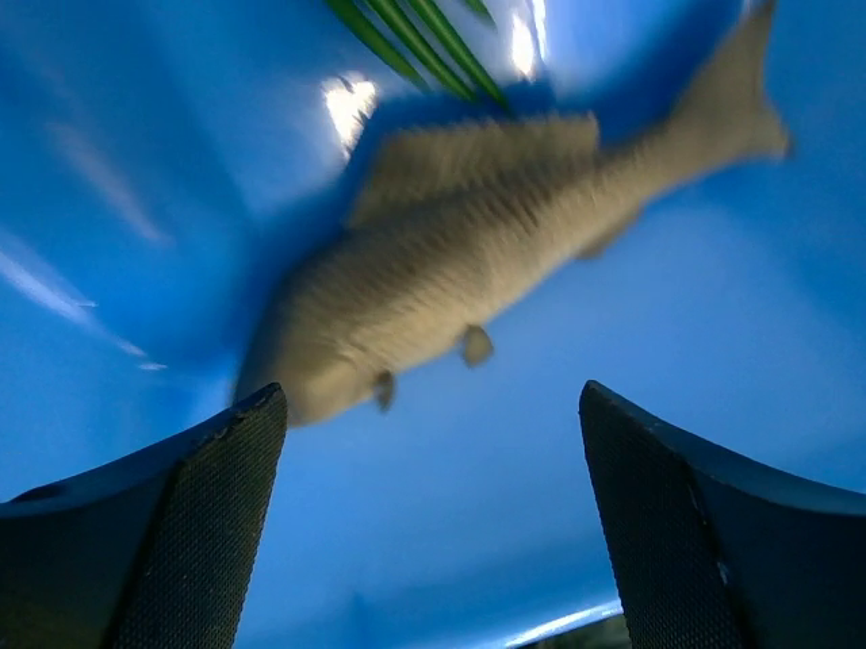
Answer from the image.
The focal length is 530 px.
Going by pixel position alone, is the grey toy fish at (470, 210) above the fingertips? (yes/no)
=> yes
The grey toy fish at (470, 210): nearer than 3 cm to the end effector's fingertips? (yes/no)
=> no
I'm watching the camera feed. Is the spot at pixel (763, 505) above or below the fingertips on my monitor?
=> below
